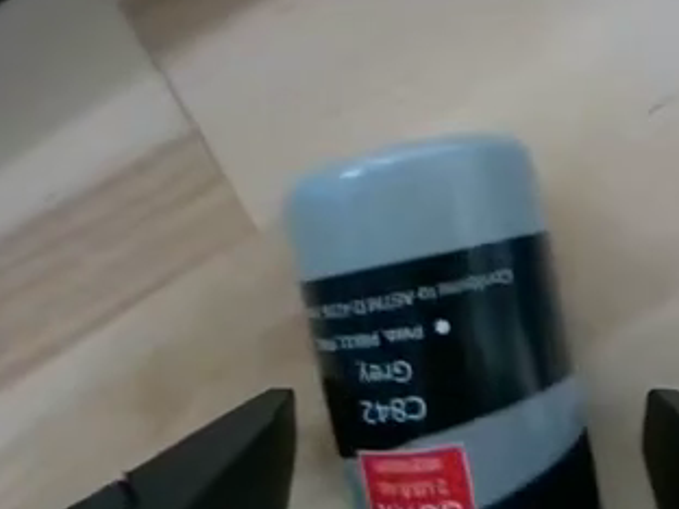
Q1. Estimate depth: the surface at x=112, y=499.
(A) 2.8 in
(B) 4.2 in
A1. A

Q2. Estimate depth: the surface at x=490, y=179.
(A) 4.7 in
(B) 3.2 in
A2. B

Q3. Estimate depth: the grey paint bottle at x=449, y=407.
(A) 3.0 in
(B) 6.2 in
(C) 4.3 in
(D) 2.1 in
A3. A

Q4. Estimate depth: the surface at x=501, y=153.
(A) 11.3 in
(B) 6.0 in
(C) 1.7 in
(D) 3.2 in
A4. D

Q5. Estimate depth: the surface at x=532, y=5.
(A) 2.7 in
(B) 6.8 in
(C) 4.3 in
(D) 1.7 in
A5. C

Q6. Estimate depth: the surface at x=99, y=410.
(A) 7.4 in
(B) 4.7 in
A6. B

